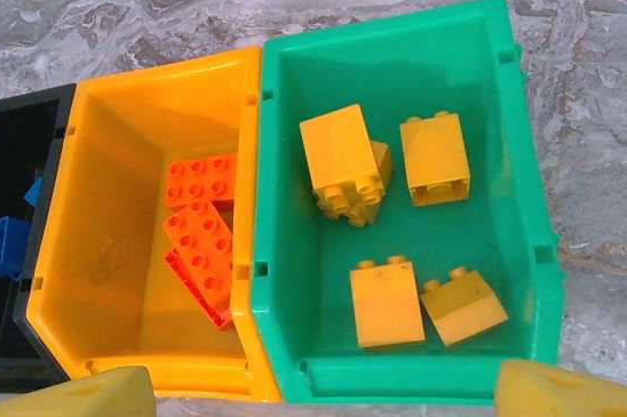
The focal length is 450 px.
Query: If this photo were rotated 90 degrees counterclockwise, would the orange brick located at column 197, row 230 be above or below the yellow brick located at column 436, row 161?
Result: Below
Query: If the robot was trying to centre the orange brick located at column 197, row 230, did its aim overshoot to the right?
Result: Yes
